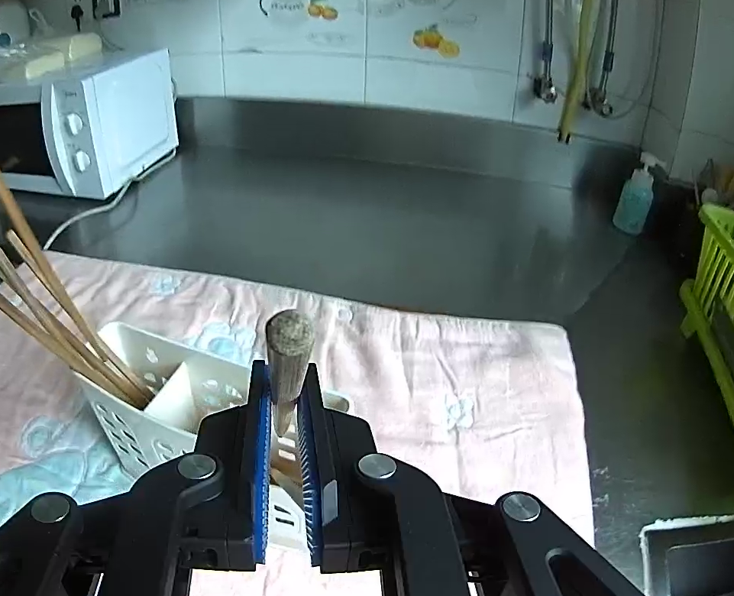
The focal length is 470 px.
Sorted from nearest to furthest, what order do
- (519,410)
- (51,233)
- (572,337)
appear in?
(519,410) < (572,337) < (51,233)

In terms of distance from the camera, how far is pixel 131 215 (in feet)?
2.469

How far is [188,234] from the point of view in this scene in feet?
2.348

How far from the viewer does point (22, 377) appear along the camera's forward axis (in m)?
0.424

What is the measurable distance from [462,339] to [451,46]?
65.0cm

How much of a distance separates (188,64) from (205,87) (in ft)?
0.232

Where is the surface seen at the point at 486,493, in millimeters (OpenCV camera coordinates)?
(114, 177, 394)

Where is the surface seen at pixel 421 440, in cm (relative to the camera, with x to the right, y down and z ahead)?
(5.6, 13.6, 43.7)

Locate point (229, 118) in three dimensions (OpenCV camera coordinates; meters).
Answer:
(-0.311, -0.419, 1.003)

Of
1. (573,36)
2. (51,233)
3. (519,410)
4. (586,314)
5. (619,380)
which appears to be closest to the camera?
(519,410)

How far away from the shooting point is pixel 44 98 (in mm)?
644

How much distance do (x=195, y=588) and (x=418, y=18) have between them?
0.994 metres

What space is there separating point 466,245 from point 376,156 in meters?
0.378

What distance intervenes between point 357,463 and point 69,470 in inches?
15.95

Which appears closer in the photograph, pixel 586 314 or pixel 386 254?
pixel 586 314

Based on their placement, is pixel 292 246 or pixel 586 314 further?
pixel 292 246

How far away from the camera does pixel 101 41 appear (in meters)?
0.869

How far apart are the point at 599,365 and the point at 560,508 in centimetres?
23.4

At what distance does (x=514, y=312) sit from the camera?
2.056ft

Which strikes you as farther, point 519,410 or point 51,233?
point 51,233

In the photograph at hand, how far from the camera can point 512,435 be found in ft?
1.467

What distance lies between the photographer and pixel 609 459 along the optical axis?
1.447 feet

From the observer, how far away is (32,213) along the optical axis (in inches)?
29.11
